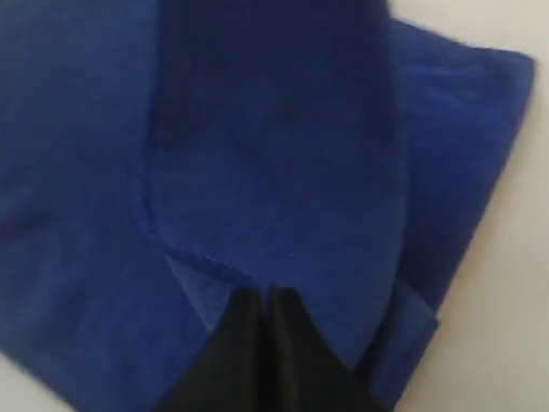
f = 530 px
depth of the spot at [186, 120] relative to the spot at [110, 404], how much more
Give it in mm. 47 millimetres
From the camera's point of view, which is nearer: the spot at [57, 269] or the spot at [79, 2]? the spot at [57, 269]
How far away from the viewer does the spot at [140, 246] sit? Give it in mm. 272 millimetres
